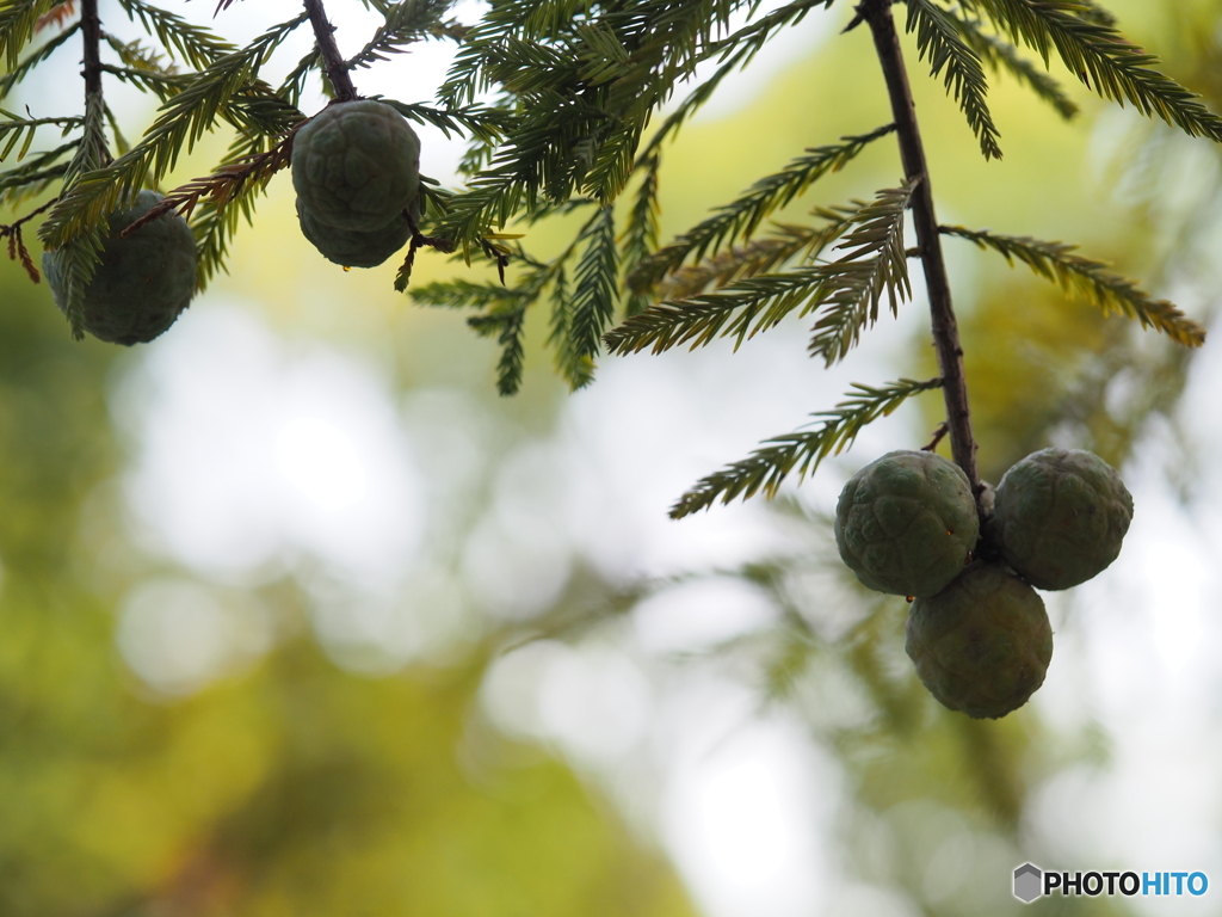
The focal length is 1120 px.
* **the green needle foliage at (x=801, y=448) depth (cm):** 22.5
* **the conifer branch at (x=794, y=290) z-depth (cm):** 19.8
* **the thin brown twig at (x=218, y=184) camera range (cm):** 19.8
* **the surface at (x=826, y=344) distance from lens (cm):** 18.5
